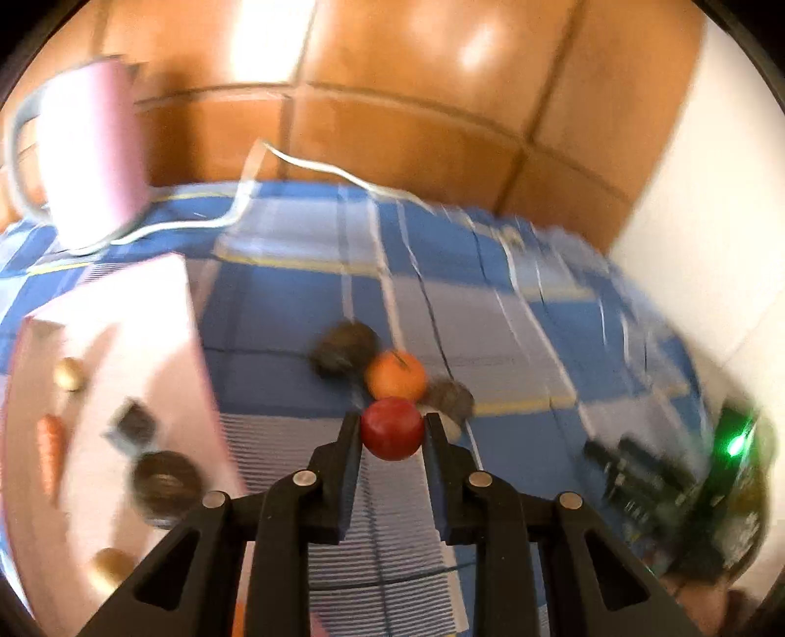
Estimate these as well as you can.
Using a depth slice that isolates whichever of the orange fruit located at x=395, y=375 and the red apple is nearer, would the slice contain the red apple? Yes.
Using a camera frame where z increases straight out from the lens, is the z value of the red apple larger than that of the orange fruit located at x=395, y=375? No.
